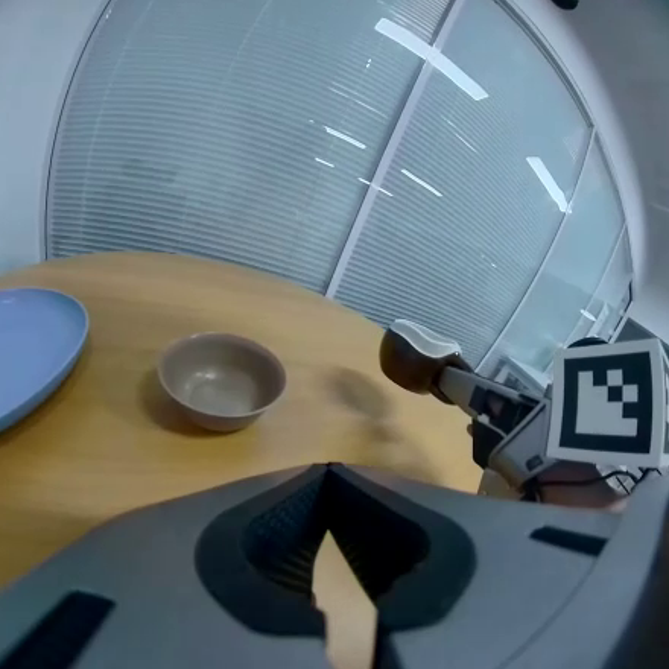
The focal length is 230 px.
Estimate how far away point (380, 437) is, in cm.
26.1
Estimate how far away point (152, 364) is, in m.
0.22
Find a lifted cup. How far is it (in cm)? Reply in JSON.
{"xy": [414, 353], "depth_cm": 23.9}
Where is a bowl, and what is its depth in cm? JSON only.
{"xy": [222, 380], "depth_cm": 23.2}
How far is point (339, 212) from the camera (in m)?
0.66
